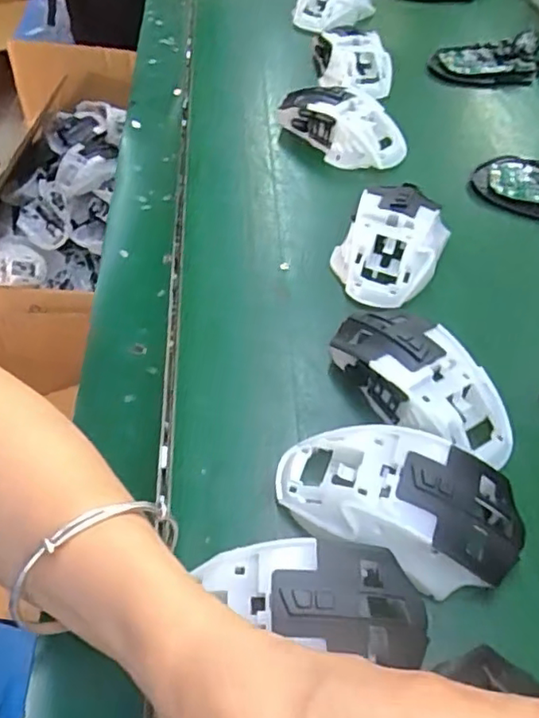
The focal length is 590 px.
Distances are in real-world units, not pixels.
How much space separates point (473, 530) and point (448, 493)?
2.0 centimetres

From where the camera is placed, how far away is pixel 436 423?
12.05 inches

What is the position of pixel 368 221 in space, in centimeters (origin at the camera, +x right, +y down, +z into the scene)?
(6.5, -9.1, 39.2)

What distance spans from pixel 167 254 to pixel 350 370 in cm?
15.9

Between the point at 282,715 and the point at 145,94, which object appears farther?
the point at 145,94

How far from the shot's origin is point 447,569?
0.268m

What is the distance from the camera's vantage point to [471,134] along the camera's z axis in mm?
510

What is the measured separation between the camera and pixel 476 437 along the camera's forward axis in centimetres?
32.1

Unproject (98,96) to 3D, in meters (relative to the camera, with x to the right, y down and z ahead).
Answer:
(-0.276, -0.425, 0.956)

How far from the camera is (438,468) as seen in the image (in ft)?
0.915

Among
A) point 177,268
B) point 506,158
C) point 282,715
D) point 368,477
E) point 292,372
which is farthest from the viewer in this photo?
point 506,158

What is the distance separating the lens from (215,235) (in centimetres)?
43.6

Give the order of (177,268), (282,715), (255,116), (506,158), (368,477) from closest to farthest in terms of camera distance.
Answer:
(282,715) → (368,477) → (177,268) → (506,158) → (255,116)

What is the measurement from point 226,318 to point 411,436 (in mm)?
152

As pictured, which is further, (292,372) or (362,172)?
(362,172)

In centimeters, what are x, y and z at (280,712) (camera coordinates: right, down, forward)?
(0.3, 9.1, 15.3)

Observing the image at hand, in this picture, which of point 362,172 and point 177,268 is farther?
point 362,172

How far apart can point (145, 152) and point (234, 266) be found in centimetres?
14.8

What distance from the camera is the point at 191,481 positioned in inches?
12.23

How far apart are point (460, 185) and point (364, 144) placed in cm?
8.4

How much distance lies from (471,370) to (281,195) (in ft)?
0.709

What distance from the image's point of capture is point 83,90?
963 millimetres

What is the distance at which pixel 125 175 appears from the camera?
461 millimetres
